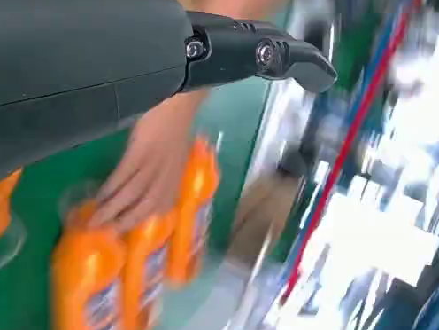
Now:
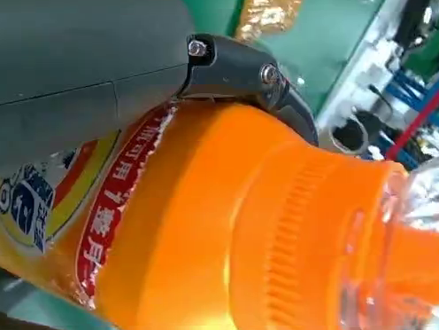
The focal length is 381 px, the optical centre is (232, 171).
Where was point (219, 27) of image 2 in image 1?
hidden
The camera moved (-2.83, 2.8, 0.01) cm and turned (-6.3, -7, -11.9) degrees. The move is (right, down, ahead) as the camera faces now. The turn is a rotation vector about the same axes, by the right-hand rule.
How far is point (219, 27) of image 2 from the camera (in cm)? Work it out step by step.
In image 1: hidden, so can't triangulate
Depth: about 41.7 cm
